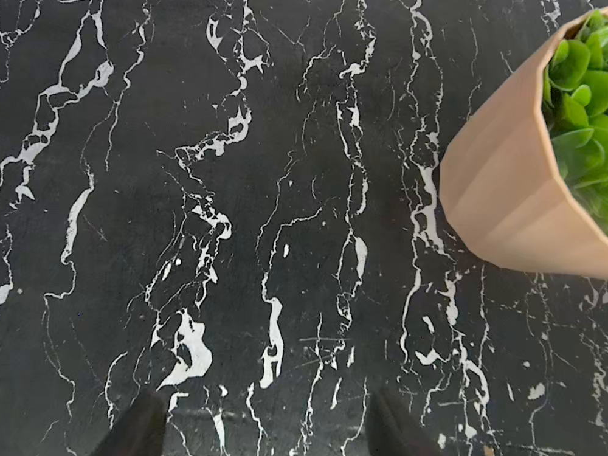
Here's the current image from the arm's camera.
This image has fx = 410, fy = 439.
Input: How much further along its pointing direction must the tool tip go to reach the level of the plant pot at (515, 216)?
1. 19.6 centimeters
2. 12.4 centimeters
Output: 2. 12.4 centimeters
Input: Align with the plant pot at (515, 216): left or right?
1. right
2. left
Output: 1. right
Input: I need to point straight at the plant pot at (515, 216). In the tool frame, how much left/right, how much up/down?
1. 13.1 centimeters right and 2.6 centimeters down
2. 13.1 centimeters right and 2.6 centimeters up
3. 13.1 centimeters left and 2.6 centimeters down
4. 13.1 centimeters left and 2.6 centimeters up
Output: 1. 13.1 centimeters right and 2.6 centimeters down
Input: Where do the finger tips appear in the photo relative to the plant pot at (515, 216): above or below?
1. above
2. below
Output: 2. below
